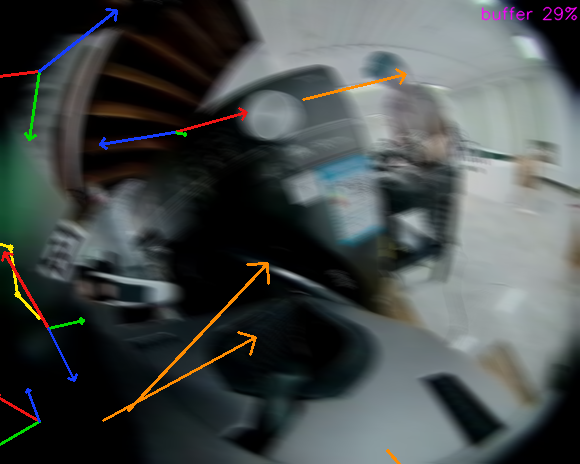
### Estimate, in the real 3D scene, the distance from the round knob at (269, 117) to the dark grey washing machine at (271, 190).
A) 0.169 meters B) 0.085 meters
B

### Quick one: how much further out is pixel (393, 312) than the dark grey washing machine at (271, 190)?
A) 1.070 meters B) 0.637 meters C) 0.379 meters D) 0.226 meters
C

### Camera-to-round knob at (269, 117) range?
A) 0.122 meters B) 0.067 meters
A

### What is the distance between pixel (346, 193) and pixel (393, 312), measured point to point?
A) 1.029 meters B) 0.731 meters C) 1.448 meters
B

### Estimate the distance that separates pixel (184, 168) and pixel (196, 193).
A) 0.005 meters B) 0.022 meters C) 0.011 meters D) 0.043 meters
D

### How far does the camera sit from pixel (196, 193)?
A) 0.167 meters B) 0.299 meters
A

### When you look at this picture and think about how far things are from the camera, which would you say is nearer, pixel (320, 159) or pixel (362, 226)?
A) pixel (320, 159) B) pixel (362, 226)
A

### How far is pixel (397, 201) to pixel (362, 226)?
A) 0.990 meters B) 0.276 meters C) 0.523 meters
C

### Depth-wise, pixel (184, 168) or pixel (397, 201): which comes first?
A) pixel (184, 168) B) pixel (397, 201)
A

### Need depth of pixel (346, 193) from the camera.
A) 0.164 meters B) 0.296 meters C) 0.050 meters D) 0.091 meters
A

